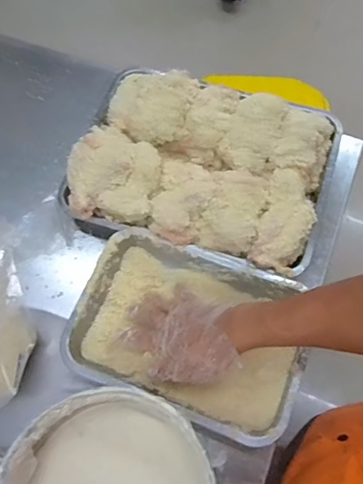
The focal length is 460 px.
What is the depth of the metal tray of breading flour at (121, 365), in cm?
62.7
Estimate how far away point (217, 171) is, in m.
0.661
